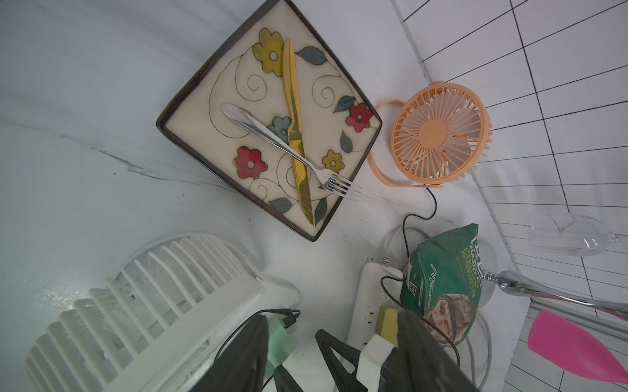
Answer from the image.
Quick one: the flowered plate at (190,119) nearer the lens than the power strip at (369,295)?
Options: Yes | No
Yes
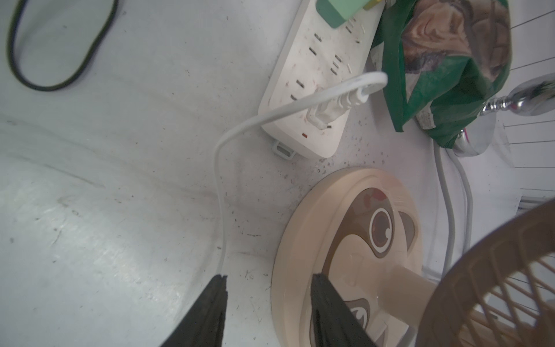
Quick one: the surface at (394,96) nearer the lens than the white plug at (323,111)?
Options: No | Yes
No
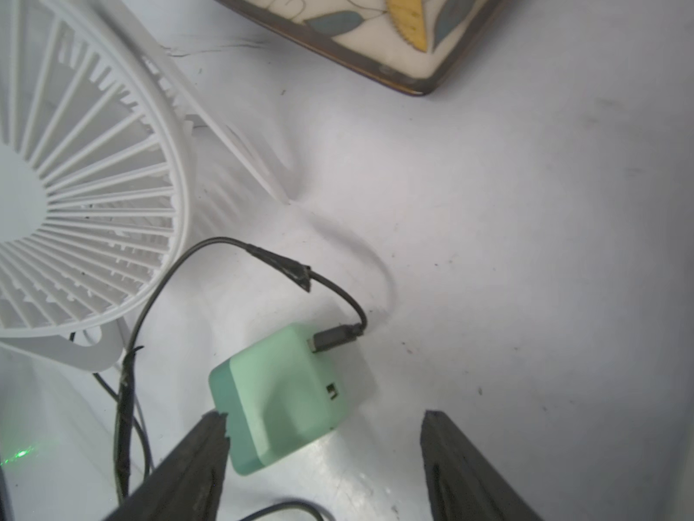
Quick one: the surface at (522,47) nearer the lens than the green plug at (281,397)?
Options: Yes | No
No
